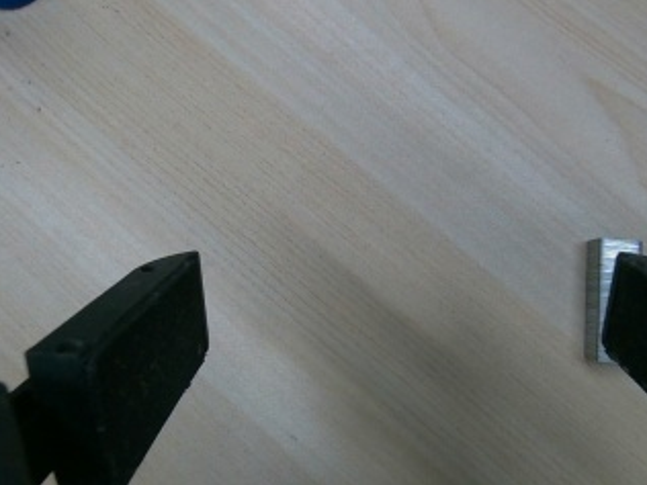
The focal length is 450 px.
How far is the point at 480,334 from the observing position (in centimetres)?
13.0

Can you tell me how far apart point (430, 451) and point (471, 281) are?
2.04 inches

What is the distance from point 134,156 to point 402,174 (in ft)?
0.283

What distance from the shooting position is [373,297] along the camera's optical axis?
135 mm

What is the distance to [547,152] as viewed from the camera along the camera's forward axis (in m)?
0.134

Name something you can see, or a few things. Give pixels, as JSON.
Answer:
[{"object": "blue stapler", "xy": [5, 1]}]

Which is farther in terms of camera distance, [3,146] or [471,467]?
[3,146]

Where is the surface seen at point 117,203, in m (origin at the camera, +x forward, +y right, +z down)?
(0.148, -0.065, -0.012)

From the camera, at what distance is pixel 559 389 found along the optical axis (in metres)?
0.126

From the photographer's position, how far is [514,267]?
0.131 metres

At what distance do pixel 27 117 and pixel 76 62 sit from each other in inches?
0.95

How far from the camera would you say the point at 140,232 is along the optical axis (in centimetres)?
14.6

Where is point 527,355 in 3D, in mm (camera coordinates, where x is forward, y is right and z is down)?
(128, 61, 34)

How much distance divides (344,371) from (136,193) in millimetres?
87

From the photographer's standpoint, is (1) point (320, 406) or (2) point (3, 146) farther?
(2) point (3, 146)

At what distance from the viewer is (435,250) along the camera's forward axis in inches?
5.30

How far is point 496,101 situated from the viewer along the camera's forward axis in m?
0.137

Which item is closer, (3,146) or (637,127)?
(637,127)
